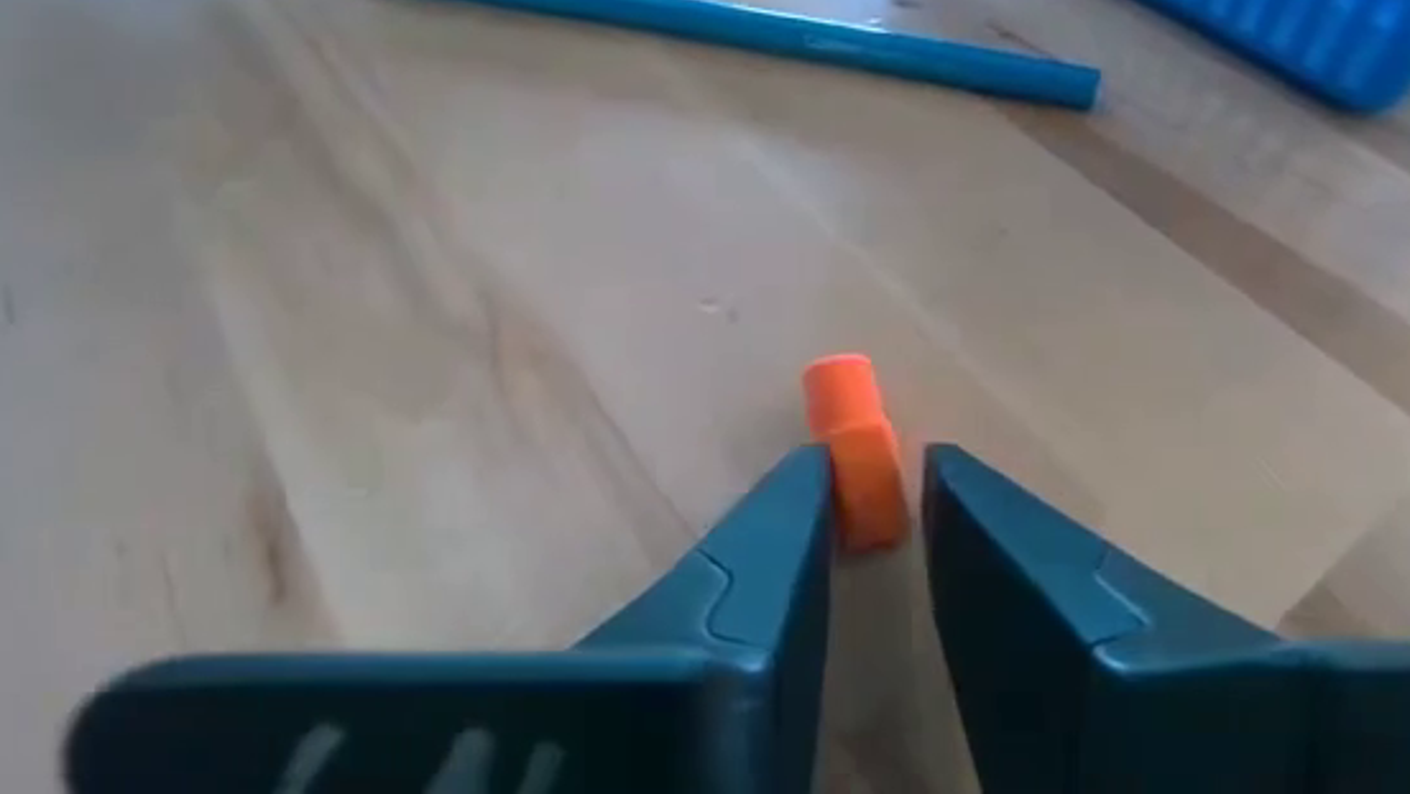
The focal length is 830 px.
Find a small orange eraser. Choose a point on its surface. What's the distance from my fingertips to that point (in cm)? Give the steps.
Where the fingertips would meet: at (885, 476), depth ≈ 10.9 cm
Small orange eraser: at (854, 442), depth ≈ 10.4 cm
Forward = object depth − fingertip depth = 10.4 − 10.9 = -0.5 cm
Right of the fingertips ≈ -0.4 cm
Down from the fingertips ≈ -0.5 cm
Total distance = √(forward² + right² + down²) = √((-0.5)² + (-0.4)² + (-0.5)²) = 0.8 cm
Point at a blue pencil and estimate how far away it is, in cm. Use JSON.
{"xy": [739, 24], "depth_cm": 16.7}
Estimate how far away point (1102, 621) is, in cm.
6.2
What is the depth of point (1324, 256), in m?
0.130
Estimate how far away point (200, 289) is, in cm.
13.8
